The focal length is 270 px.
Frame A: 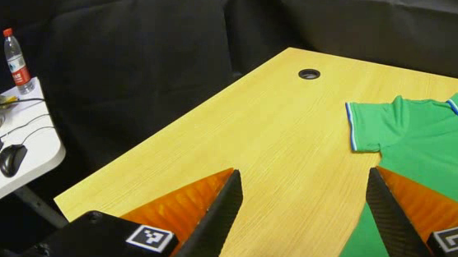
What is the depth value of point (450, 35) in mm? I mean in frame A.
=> 411 mm
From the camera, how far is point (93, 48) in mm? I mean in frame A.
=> 638 mm
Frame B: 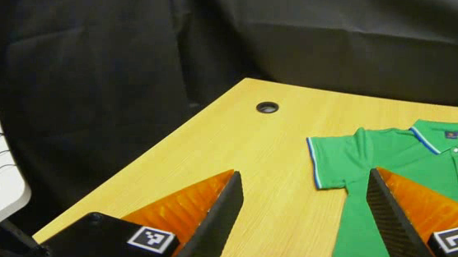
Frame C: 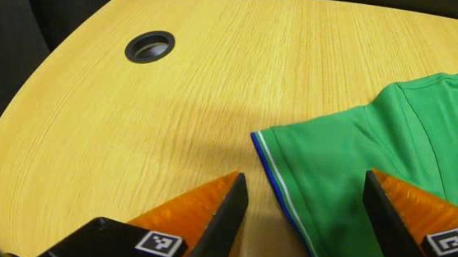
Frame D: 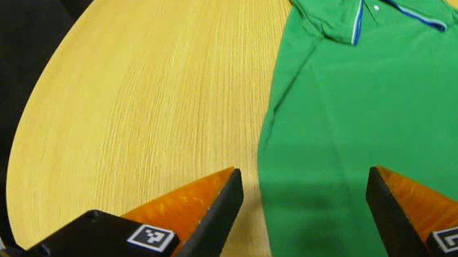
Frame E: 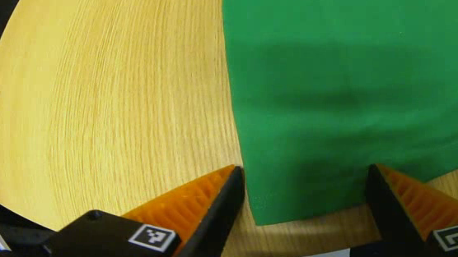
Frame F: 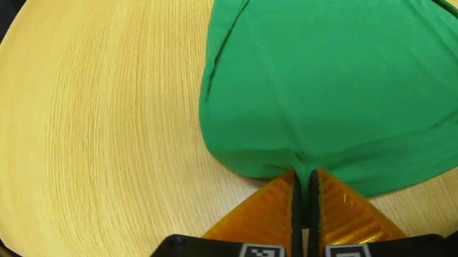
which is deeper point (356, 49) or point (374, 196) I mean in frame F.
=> Point (356, 49)
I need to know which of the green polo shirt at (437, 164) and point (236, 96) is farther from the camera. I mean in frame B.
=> Point (236, 96)
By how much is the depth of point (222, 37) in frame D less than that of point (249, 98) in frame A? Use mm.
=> 207 mm
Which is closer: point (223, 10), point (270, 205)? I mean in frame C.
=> Point (270, 205)
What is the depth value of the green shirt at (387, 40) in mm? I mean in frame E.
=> 137 mm
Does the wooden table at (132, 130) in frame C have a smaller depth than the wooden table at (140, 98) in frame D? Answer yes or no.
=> Yes
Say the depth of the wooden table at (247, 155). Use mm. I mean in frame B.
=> 456 mm
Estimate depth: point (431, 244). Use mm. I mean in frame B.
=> 66 mm
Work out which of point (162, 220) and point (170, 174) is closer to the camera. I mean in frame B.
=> Point (162, 220)
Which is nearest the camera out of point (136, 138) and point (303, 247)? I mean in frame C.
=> Point (303, 247)
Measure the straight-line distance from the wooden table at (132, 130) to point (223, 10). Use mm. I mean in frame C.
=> 194 mm
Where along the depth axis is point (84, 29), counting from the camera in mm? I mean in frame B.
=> 565 mm
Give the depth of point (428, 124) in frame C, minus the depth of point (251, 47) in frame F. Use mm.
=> -93 mm
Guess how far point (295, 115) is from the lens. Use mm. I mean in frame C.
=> 187 mm
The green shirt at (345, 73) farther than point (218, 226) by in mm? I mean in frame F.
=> 117 mm
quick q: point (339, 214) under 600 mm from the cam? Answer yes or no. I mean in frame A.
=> Yes
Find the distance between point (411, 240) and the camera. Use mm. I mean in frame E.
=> 75 mm
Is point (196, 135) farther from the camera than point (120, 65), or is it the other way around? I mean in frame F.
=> Point (120, 65)
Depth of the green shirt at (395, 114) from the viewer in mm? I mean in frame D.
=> 213 mm
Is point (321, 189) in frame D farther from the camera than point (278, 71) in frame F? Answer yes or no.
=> No
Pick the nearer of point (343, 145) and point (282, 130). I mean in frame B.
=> Point (343, 145)
